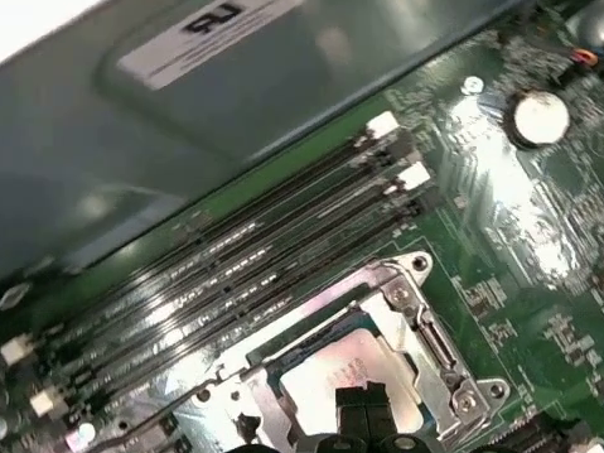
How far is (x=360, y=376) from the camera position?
0.180 meters

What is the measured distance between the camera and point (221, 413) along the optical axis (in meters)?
0.189

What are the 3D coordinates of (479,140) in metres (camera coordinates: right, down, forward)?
(0.067, -0.032, 0.184)

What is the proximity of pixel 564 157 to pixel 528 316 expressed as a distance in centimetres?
6.1

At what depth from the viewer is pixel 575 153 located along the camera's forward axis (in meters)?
0.182

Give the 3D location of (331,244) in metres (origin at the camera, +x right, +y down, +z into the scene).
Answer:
(0.011, 0.006, 0.185)

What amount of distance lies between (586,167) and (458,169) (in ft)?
0.162

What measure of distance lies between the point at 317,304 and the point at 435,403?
0.182 feet

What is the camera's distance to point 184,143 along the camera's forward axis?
12.3 cm

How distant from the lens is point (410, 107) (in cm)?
18.5

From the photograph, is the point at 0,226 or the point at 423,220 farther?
the point at 423,220

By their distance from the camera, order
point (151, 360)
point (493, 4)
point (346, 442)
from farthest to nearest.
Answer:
point (151, 360) > point (493, 4) > point (346, 442)

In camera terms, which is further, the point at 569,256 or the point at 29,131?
the point at 569,256

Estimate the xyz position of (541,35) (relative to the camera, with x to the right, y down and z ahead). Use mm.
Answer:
(91, -72, 182)

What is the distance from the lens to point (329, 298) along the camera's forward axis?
7.31 inches

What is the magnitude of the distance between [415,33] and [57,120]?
0.106 m

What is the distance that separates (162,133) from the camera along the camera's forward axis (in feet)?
0.359

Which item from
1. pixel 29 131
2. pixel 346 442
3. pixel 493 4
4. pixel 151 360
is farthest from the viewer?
pixel 151 360

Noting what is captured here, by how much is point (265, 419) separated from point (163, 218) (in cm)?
8.2

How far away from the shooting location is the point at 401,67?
178mm

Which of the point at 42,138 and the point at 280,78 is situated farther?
the point at 280,78

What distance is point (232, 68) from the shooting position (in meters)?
0.097
